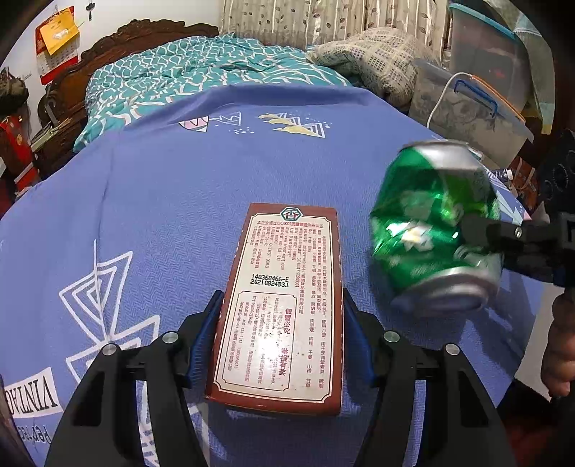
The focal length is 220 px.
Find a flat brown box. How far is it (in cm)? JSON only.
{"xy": [284, 302], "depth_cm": 10.2}
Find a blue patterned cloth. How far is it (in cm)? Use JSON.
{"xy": [151, 201], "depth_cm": 18.5}
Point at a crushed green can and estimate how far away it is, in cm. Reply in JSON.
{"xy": [437, 226], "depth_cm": 10.2}
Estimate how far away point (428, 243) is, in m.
0.103
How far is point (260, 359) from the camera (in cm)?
8.2
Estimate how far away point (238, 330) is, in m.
0.093
